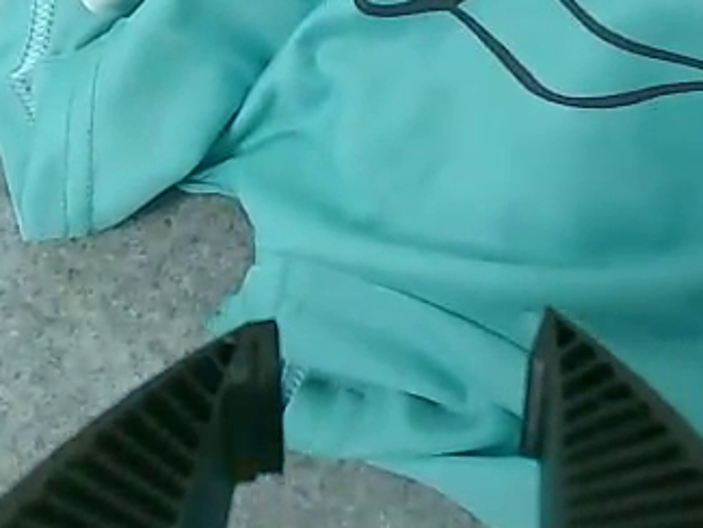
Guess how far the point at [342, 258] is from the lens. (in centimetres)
About 23.3 cm

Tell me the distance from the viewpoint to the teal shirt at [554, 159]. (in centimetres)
About 23.2 cm

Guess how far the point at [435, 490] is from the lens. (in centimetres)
About 26.0 cm

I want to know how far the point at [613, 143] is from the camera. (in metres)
About 0.230 m

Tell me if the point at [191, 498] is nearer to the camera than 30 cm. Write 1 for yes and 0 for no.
1

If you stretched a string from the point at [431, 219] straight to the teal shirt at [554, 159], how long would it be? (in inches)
About 1.3 in

